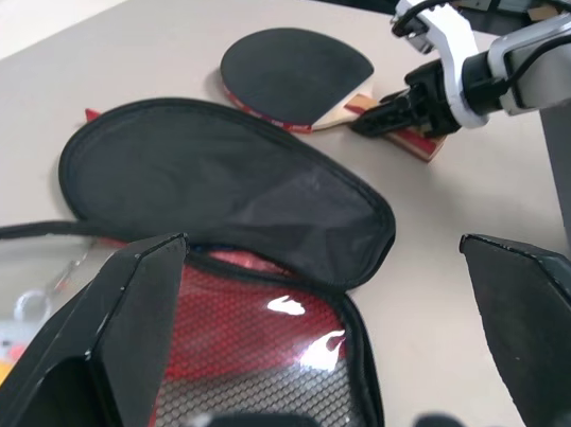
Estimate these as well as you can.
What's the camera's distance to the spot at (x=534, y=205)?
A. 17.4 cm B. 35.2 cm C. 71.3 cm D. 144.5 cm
B.
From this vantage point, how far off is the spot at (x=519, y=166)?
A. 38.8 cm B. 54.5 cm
A.
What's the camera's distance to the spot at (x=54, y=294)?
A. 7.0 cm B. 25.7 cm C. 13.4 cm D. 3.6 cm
B.
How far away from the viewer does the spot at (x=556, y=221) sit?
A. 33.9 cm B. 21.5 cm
A.
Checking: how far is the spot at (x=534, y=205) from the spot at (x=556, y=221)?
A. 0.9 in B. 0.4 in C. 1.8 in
A.
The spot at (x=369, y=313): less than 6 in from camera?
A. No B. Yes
A.
